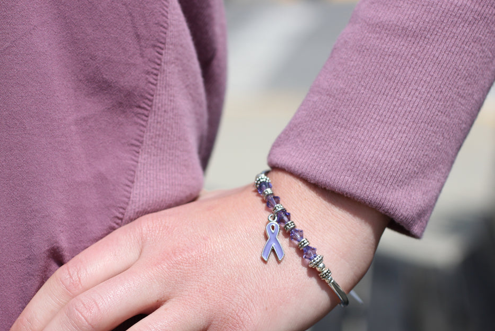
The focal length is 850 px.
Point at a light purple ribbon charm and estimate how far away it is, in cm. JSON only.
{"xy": [272, 242], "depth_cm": 33.6}
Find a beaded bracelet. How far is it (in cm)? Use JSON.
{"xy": [295, 236], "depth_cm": 33.7}
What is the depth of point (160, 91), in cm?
34.6
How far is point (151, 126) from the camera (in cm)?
34.9
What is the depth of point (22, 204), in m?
0.325
